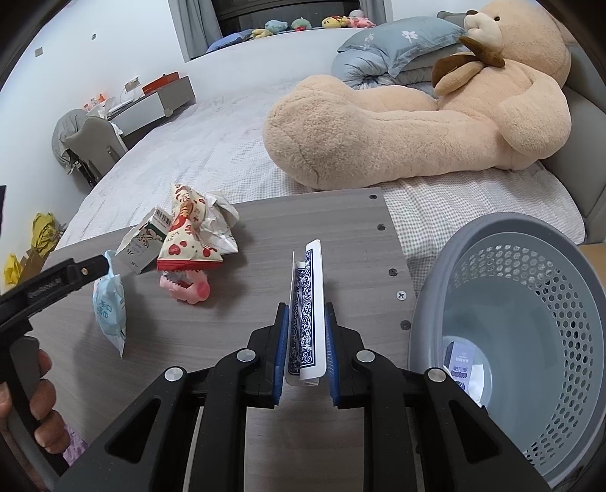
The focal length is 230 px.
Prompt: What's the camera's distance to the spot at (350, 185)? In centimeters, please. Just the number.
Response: 36

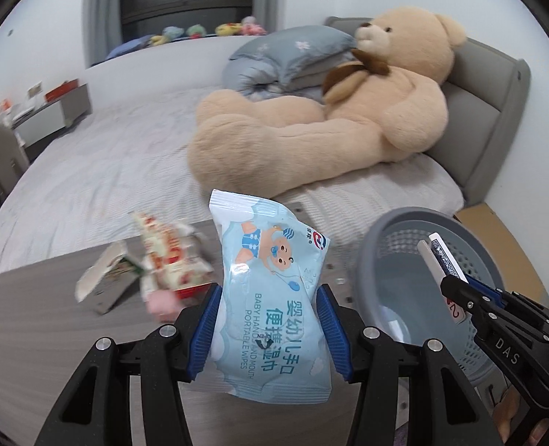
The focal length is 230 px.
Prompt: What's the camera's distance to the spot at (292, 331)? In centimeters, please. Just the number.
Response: 9

